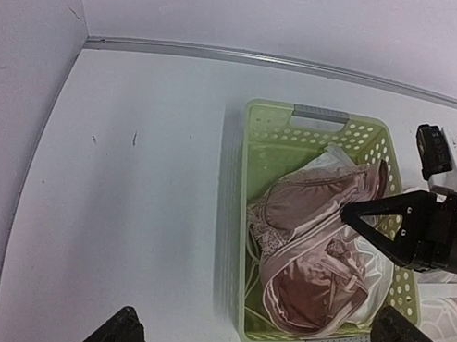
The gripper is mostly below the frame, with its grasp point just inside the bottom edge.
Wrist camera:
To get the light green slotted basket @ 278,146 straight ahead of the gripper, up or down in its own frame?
Down.
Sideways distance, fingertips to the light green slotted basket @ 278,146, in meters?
Right by 0.027 m.
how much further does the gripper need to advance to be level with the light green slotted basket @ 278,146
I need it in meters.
~0.366 m.
